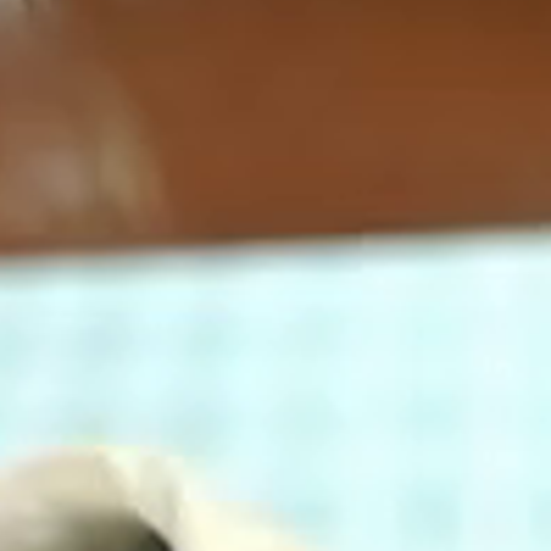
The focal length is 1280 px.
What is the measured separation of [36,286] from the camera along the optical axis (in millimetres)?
977

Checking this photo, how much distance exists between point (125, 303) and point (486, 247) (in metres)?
0.268

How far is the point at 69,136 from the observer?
1.094 meters

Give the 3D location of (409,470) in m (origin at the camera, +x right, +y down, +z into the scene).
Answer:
(0.084, 0.124, 0.814)

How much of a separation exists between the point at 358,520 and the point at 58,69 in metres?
0.566

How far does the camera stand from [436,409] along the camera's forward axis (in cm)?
84.5

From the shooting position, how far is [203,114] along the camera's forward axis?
3.548 feet

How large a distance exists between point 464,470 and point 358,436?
0.073 metres

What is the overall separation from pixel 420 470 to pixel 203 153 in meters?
0.359

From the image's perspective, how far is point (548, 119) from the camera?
999mm

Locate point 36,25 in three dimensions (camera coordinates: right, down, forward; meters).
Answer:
(-0.231, -0.242, 1.225)

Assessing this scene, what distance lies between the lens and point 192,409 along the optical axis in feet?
2.863

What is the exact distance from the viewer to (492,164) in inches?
38.45

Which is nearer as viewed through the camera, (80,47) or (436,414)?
(436,414)

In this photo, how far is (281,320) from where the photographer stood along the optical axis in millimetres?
919

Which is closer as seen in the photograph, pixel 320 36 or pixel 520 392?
pixel 520 392

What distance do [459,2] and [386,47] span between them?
80 mm

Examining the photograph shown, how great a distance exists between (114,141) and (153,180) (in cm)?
6.7

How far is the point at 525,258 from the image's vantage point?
36.29 inches

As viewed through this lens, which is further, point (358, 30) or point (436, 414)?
point (358, 30)

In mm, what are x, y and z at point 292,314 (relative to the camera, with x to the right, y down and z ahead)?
(12, 28, 921)
